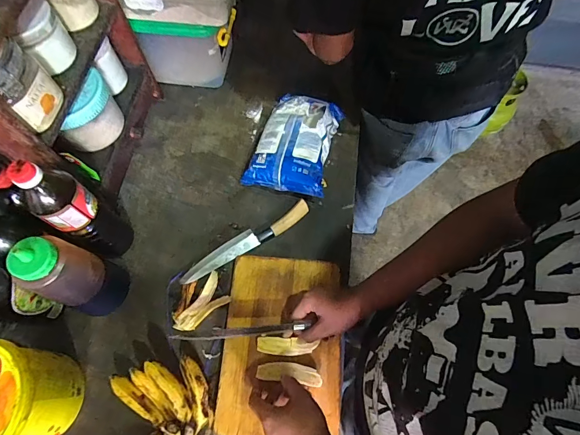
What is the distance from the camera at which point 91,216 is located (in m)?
0.551

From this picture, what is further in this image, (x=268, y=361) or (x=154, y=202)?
(x=154, y=202)

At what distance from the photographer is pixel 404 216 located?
162.4 centimetres

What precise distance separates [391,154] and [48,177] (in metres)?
0.704

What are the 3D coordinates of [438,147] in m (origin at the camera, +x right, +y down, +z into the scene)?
(0.350, -0.165, 0.825)

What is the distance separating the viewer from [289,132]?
2.380 ft

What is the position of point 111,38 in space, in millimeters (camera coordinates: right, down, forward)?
(-345, -346, 668)

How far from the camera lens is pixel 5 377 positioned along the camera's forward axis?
17.77 inches

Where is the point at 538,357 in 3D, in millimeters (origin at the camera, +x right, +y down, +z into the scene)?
(173, 97, 241)

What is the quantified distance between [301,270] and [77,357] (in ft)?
1.404

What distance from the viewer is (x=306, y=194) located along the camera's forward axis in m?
0.709

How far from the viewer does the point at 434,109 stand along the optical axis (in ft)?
2.220

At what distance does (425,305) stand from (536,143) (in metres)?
1.956

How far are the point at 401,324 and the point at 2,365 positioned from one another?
51.9cm

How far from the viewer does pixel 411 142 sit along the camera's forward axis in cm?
79.2

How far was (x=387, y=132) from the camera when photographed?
0.785 metres

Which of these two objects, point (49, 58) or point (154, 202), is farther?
point (154, 202)

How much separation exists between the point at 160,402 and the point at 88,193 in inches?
13.82

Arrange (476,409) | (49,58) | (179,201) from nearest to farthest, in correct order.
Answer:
(476,409), (49,58), (179,201)

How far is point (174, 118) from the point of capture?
2.710 feet

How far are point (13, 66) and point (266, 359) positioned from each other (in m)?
0.544

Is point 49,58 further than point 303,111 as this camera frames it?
No

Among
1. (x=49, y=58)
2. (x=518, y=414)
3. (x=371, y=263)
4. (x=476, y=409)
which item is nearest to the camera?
(x=518, y=414)
